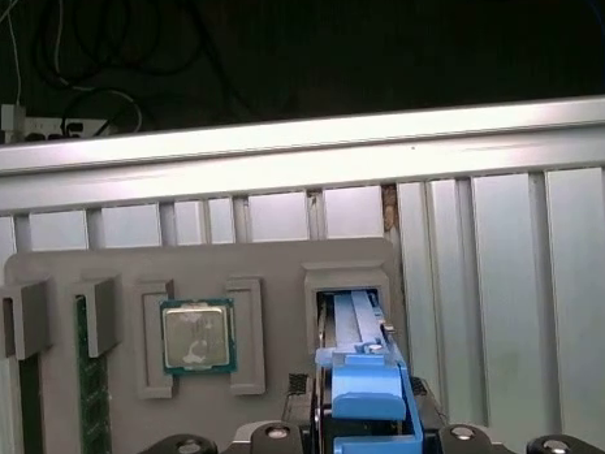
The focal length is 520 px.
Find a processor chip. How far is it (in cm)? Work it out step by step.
Location: (197, 337)
Opposite edges: (161, 338), (232, 335)
Apparent span = sqrt((232 - 161)^2 + (338 - 335)^2) = 71 px
Actual span ≈ 3.6 cm
Depth = focal length * actual span / apparent span = 520 * 3.6 / 71 = 26.4 cm
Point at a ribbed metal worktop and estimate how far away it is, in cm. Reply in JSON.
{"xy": [539, 271], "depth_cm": 27.8}
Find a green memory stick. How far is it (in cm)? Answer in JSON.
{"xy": [91, 427], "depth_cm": 25.1}
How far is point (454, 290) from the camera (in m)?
0.278
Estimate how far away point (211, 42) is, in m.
1.095
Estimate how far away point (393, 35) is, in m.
1.098
